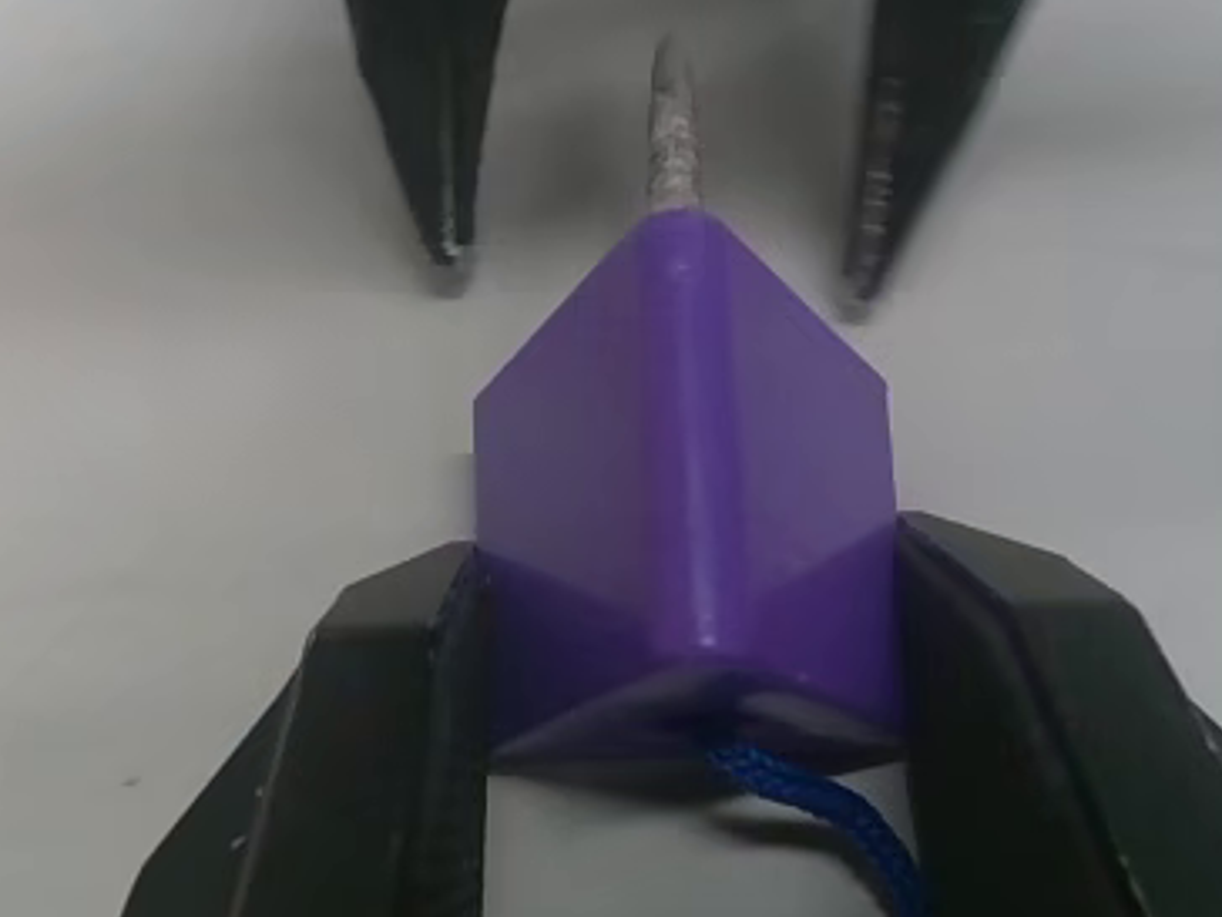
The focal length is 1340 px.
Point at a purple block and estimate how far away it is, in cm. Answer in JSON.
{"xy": [686, 502], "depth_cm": 7.8}
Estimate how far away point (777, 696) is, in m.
0.078
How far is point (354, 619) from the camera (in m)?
0.079
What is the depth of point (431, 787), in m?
0.069
